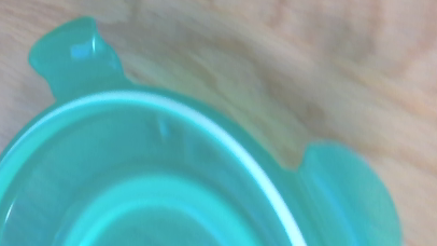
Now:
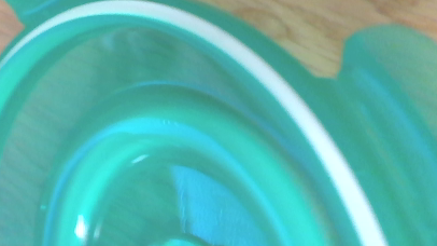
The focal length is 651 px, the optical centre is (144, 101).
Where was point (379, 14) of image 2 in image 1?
[299, 121]
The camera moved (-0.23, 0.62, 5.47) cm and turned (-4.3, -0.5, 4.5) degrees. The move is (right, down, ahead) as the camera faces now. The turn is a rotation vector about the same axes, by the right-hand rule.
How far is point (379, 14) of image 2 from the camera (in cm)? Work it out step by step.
Match in image 1: (299, 121)
Lens distortion: small
Corrected for the turn = (299, 121) rotated by (4.3, 0.5, -4.5) degrees = (304, 60)
Disparity in x = 304 - 379 = -75 px
Pixels from centre = 304 - 144 = 160 px
Depth = (focal length × move right - pixels from centre × move ahead) / disparity = (651 × (-0.23) - 160 × 5.47) / (-75) = (-149.73 - 875.2) / (-75) = -1024.93 / (-75) = 13.7 cm
